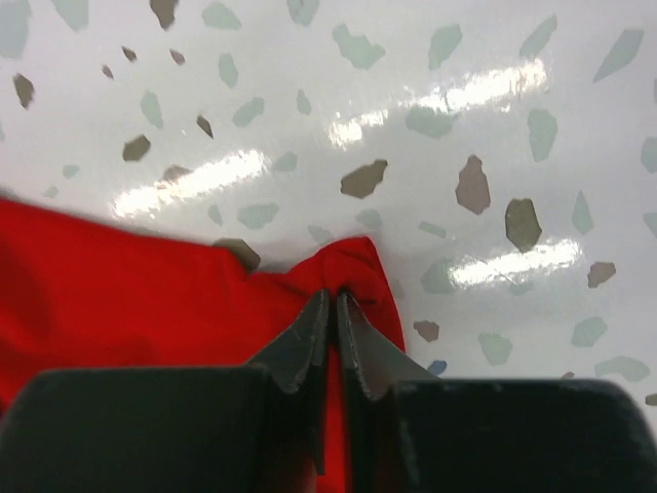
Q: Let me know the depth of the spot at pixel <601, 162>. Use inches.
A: 5.4
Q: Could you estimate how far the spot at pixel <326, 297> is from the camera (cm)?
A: 13.8
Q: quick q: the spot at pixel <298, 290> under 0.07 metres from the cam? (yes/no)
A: No.
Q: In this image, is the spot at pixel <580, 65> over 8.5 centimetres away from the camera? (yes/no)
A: Yes.
